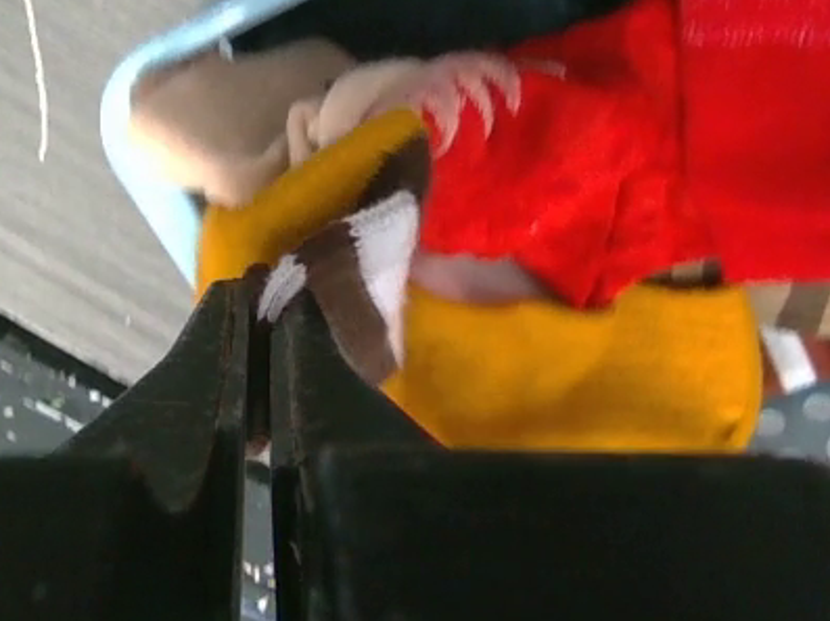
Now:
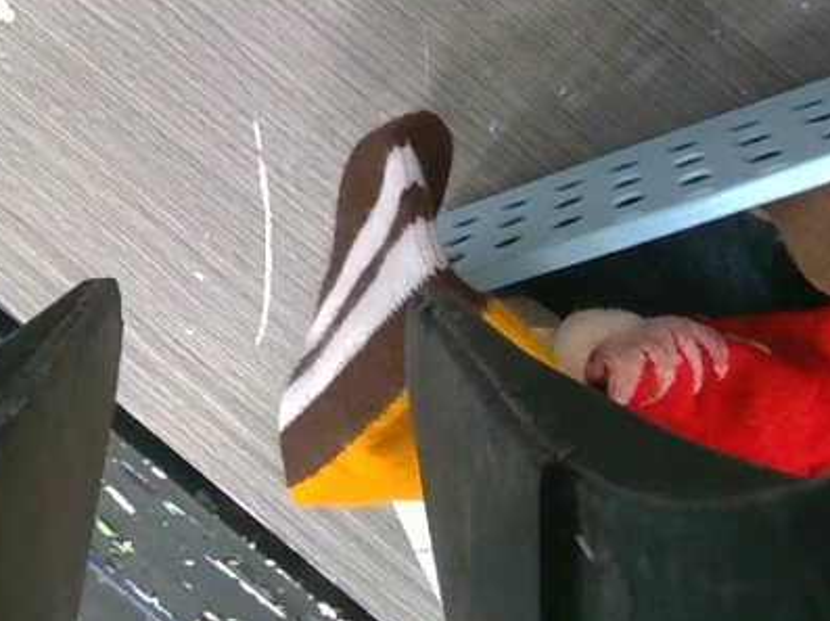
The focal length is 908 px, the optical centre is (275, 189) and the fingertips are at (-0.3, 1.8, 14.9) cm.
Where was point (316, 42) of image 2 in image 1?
out of view
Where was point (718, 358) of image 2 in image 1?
[509, 91]
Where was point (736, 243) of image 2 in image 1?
out of view
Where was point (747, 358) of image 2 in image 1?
[541, 85]
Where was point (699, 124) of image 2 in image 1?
out of view
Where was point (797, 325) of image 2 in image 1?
[595, 34]
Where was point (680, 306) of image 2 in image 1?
[469, 34]
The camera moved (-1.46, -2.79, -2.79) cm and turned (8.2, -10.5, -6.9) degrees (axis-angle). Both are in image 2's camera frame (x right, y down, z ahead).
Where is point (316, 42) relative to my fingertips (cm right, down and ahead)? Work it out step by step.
Match in image 1: out of view, so can't triangulate
Depth ≈ 27.4 cm
Right of the camera = (x − centre x) × depth ÷ focal length = (316 − 275) × 27.4 ÷ 908 = 1.2 cm
Down from the camera = (y − centre y) × depth ÷ focal length = (42 − 189) × 27.4 ÷ 908 = -4.4 cm
Offset = (right, down, depth) − fingertips = (1.2, -4.4, 27.4) − (-0.3, 1.8, 14.9) = (1.5, -6.2, 12.5) cm
Would closing now pinch that exact spot? no
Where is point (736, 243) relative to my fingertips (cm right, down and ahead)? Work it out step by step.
Match in image 1: out of view, so can't triangulate
Depth ≈ 22.2 cm
Right of the camera = (x − centre x) × depth ÷ focal length = (736 − 275) × 22.2 ÷ 908 = 11.3 cm
Down from the camera = (y − centre y) × depth ÷ focal length = (243 − 189) × 22.2 ÷ 908 = 1.3 cm
Offset = (right, down, depth) − fingertips = (11.3, 1.3, 22.2) − (-0.3, 1.8, 14.9) = (11.6, -0.5, 7.3) cm
Would closing now pinch that exact spot? no
